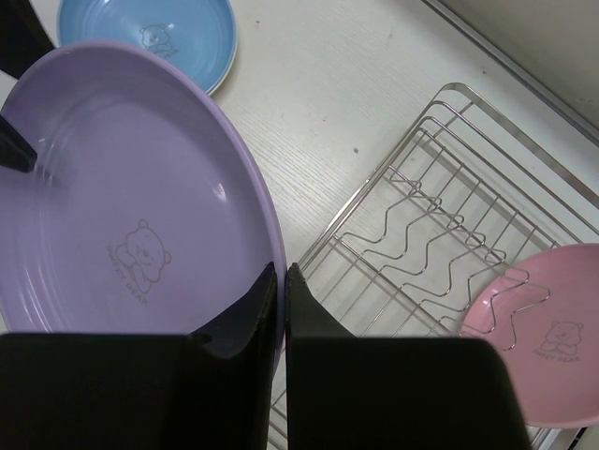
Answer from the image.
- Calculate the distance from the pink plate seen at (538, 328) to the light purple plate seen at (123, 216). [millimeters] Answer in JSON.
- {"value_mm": 399}
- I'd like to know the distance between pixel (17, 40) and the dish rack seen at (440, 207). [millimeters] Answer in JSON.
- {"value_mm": 422}
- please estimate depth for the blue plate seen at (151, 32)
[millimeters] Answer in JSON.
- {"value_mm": 442}
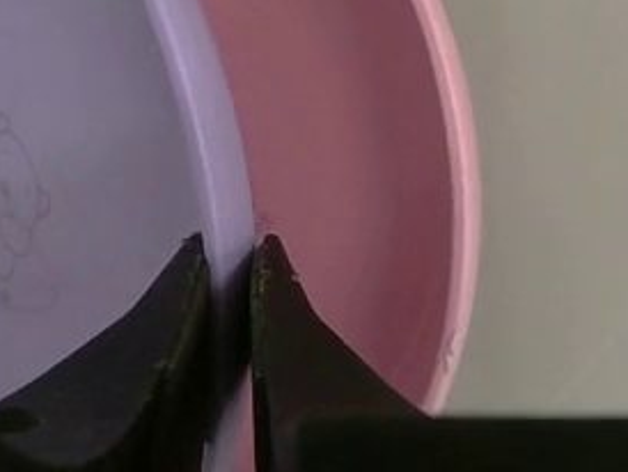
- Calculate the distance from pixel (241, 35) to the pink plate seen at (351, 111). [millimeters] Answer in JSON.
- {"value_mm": 41}
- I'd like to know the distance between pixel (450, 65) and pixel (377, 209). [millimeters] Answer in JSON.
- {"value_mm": 42}
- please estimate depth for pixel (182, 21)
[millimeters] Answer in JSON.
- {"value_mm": 133}
